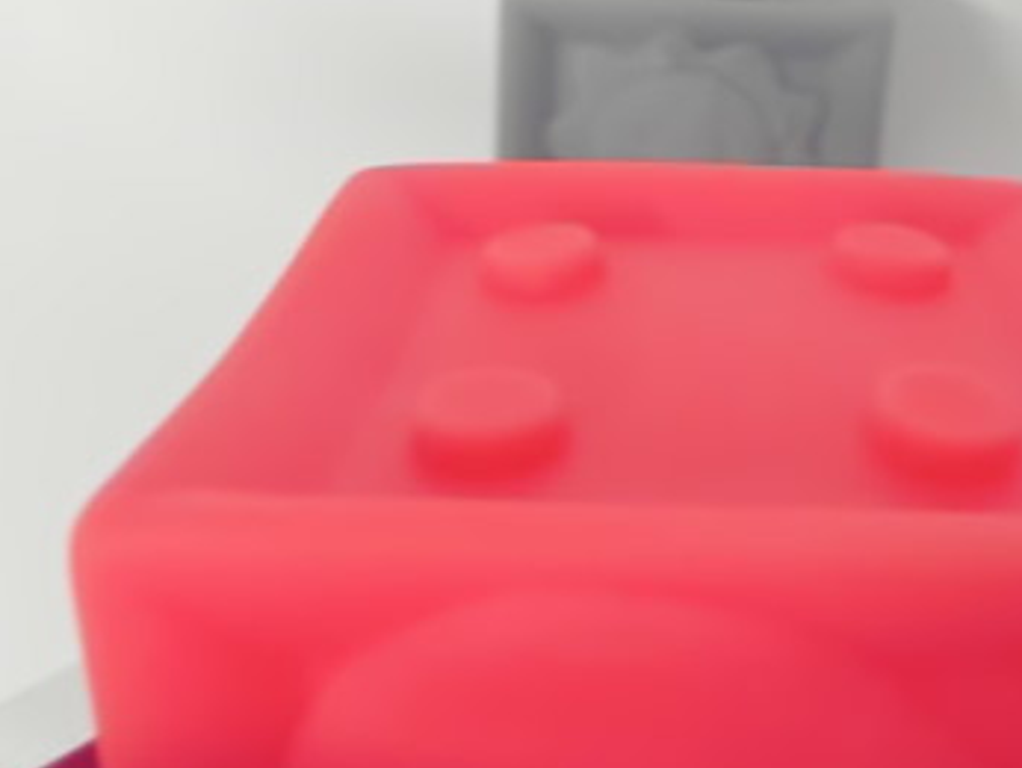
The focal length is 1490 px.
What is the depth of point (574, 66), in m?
0.21
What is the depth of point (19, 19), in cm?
26.3
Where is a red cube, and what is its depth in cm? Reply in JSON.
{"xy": [748, 592], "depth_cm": 6.6}
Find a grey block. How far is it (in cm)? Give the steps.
Pixel: (663, 51)
Endpoints: (504, 44), (888, 53)
Size in the image = sqrt((888 - 504)^2 + (53 - 44)^2) = 384 px
Physical size ≈ 5.4 cm
Distance from the camera = focal length * physical size / size in the image = 1490 * 5.4 / 384 = 21.0 cm
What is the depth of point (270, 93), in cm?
26.6
